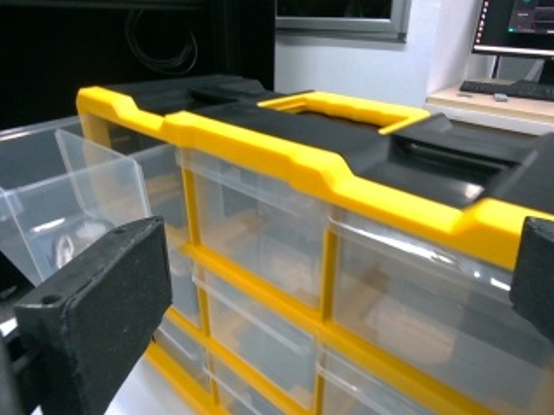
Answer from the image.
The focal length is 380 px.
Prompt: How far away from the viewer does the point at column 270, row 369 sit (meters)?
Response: I'd estimate 0.280 m.

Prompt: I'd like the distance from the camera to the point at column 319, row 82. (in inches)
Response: 59.0 in.

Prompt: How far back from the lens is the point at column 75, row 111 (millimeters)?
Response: Roughly 1244 mm.

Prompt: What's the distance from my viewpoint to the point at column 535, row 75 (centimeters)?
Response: Roughly 165.7 cm from the viewpoint.

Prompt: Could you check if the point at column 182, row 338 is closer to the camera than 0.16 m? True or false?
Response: false

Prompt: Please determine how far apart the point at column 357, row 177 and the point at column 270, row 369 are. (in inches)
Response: About 7.0 in.

